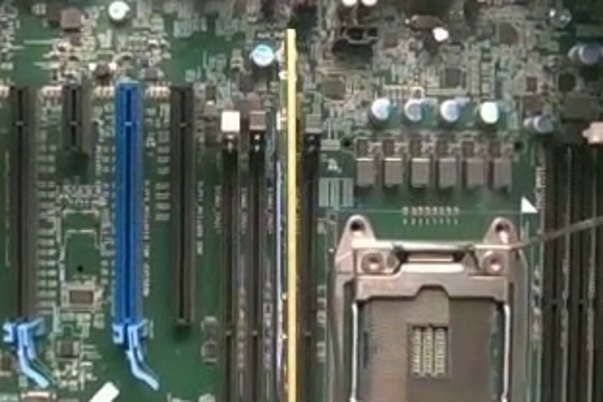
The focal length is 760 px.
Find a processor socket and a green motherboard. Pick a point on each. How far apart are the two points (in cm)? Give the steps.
Processor socket: pixel (426, 314), depth: about 29.3 cm
Green motherboard: pixel (95, 126), depth: about 29.5 cm
Difference across the image: about 14.7 cm
Depth difference = 29.5 - 29.3 = 0.2 cm
Total distance = sqrt(difference across the image^2 + depth difference^2) = sqrt(14.7^2 + 0.2^2) = 14.7 cm
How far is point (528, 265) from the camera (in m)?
0.295
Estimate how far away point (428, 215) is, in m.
0.296
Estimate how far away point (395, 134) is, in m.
0.295
